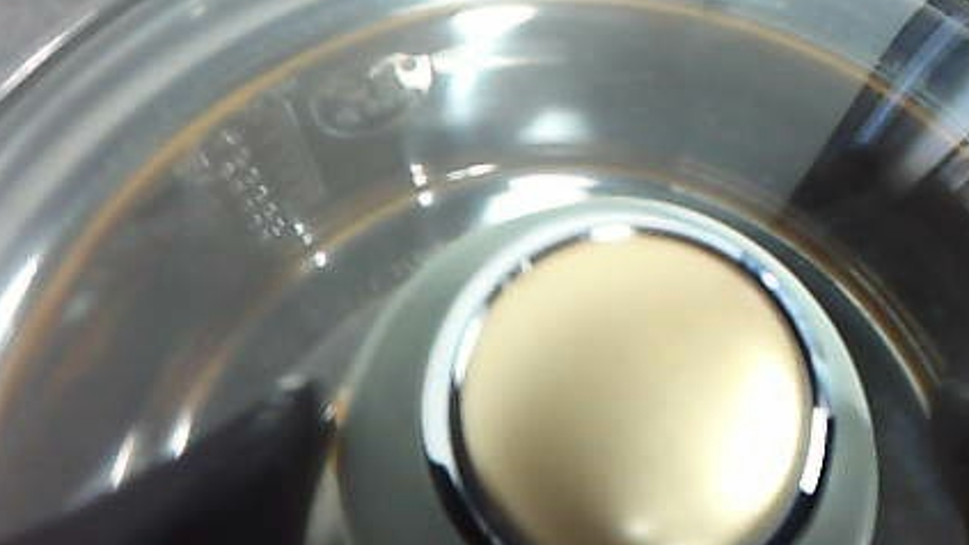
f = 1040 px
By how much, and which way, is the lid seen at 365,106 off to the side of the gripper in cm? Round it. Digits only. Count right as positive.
-5

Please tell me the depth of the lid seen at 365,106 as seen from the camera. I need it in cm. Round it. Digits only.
22

